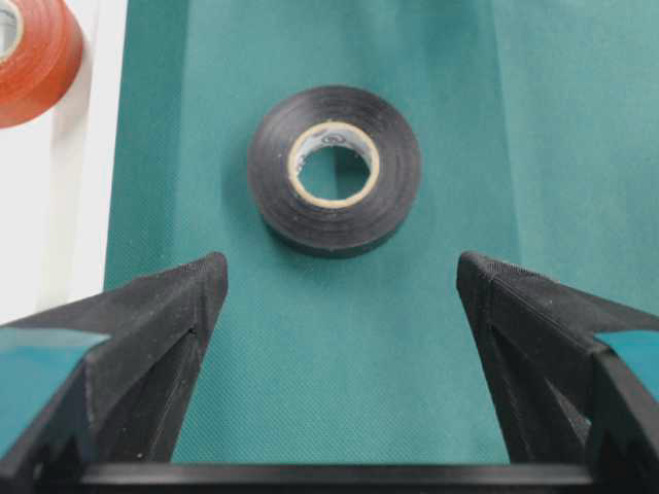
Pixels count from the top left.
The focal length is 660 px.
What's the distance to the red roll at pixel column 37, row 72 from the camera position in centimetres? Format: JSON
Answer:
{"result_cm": 27.3}
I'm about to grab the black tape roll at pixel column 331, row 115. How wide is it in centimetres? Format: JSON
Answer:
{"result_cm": 6.8}
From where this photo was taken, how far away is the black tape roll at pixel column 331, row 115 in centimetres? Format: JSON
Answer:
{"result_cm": 26.7}
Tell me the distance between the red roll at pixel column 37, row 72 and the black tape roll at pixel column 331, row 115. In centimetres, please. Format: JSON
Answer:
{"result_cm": 12.4}
